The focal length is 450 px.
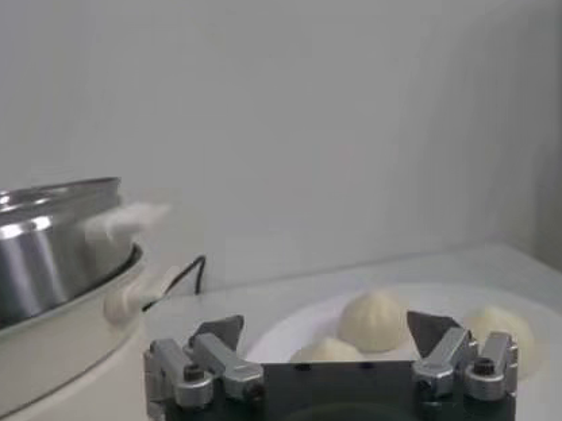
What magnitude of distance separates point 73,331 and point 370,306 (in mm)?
279

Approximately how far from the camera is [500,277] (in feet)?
1.920

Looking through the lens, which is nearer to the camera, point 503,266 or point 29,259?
point 29,259

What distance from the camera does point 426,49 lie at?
2.267 ft

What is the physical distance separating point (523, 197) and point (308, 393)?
28.44 inches

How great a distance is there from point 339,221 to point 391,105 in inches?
7.97

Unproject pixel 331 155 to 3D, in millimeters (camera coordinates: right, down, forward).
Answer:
(82, -87, 711)

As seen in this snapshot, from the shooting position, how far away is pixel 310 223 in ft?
2.375

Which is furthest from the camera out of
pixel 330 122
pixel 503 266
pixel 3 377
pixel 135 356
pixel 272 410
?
pixel 330 122

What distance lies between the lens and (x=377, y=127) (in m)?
0.707

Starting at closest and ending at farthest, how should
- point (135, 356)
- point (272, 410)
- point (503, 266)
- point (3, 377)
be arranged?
point (272, 410), point (3, 377), point (135, 356), point (503, 266)

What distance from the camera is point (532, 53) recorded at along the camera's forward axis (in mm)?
697

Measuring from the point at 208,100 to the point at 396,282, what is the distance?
0.389 metres

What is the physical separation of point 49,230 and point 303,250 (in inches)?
18.18

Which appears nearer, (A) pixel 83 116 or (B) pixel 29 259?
(B) pixel 29 259

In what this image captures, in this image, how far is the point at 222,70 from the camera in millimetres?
682

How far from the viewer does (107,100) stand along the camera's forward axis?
68.4cm

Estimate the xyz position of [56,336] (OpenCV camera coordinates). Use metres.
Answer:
(-0.154, 0.087, 0.315)

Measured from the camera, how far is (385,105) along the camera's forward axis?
2.306 feet

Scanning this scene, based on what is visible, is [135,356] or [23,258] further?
[135,356]

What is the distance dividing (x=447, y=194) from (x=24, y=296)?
0.623 m

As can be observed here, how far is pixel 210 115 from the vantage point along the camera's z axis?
0.693 m

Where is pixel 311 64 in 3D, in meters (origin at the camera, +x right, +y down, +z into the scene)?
(0.048, -0.223, 0.687)
